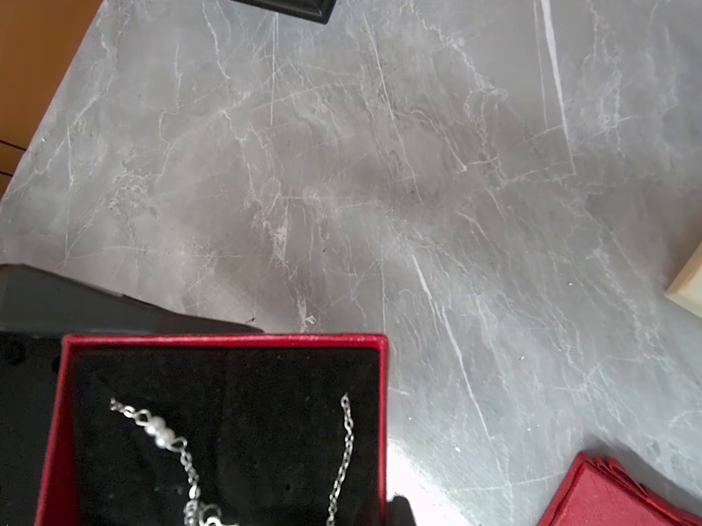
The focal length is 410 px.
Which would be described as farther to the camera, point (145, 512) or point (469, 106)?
point (469, 106)

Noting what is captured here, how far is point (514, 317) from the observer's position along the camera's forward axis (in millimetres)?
255

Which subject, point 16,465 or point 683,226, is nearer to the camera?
point 16,465

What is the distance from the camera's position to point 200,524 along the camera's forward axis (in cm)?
10.2

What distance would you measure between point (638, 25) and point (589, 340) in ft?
0.61

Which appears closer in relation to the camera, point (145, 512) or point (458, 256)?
point (145, 512)

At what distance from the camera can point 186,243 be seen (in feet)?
1.24

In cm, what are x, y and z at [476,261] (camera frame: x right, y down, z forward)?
(8.5, -0.1, 27.1)

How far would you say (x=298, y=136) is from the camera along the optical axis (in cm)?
34.3

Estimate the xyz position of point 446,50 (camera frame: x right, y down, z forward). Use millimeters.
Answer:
(70, -143, 300)

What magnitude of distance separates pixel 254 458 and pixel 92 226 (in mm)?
406

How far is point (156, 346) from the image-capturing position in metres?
0.11

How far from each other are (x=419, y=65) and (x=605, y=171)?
0.15 meters

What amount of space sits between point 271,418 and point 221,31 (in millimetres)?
381

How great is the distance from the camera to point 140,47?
43.4 centimetres

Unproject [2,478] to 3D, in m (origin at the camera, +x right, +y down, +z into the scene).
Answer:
(-0.110, 0.064, 0.137)

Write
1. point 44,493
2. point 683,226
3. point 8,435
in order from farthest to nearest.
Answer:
point 683,226 → point 8,435 → point 44,493

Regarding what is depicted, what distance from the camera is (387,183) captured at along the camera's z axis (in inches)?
12.02

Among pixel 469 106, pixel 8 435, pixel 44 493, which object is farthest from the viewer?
pixel 469 106

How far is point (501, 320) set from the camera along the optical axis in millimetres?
258

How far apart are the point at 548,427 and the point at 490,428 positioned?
3.5cm

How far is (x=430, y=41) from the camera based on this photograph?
0.31m

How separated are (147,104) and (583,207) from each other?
15.53 inches
